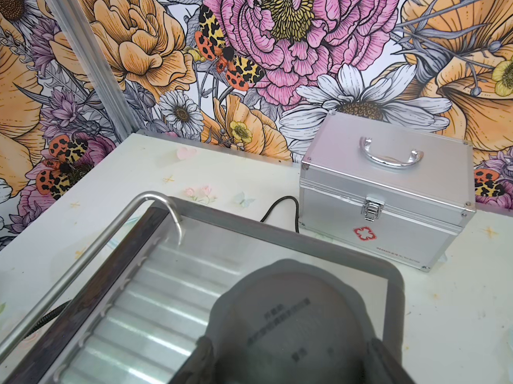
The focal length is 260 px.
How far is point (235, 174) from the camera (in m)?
0.629
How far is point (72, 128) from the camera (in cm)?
61.6
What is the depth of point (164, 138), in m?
0.728
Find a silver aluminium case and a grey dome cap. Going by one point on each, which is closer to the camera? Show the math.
Silver aluminium case: at (387, 192), depth ≈ 39.1 cm
Grey dome cap: at (287, 321), depth ≈ 9.7 cm
Depths: 9.7 < 39.1
Closer to the camera: grey dome cap
